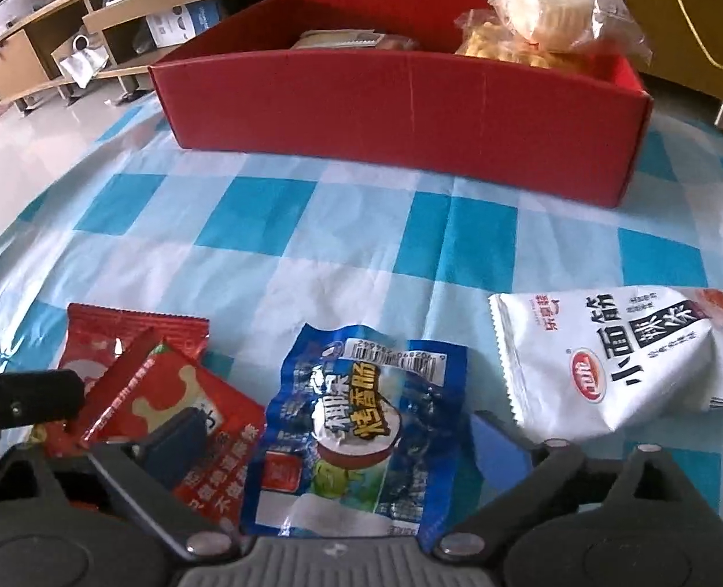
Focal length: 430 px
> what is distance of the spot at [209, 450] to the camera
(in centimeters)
13.5
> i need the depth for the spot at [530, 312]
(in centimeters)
16.5
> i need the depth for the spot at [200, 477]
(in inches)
5.1
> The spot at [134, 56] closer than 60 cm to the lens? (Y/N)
N
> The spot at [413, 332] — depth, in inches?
6.9
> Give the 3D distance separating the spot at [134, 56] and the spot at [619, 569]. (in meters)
1.262
